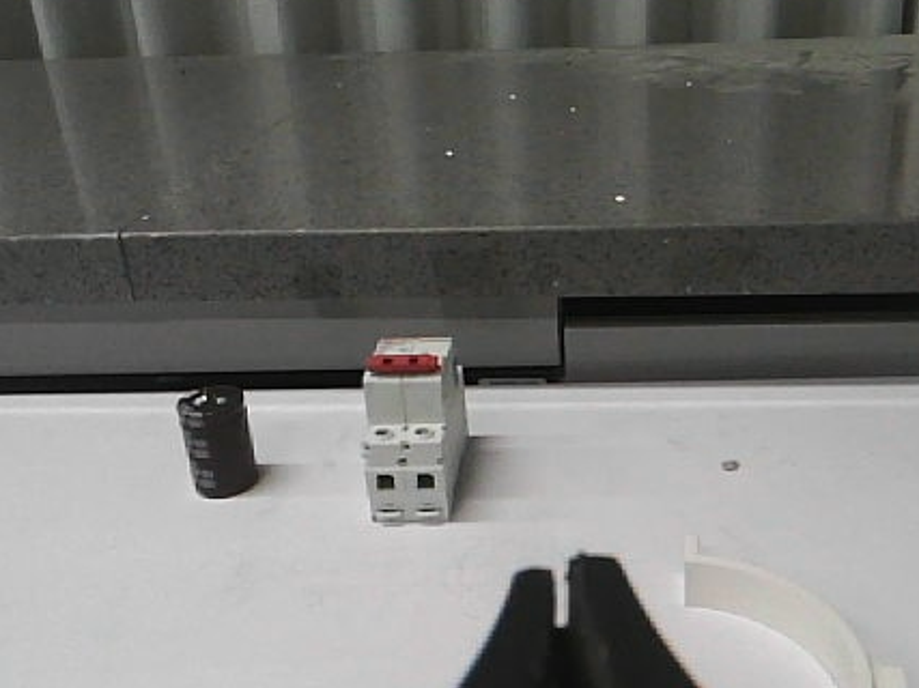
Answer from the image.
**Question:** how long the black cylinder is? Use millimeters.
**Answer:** 52

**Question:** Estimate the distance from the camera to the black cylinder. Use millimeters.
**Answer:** 488

